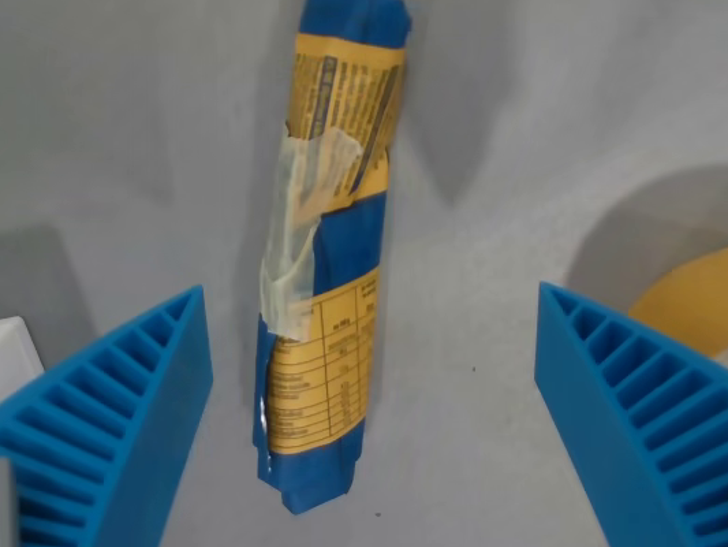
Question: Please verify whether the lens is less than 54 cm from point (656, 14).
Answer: Yes

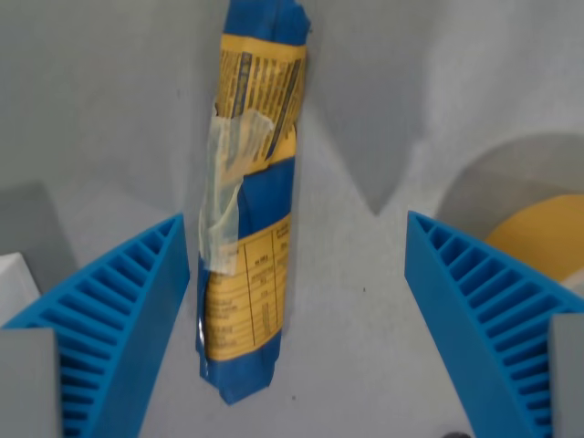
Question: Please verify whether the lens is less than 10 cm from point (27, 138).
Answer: No

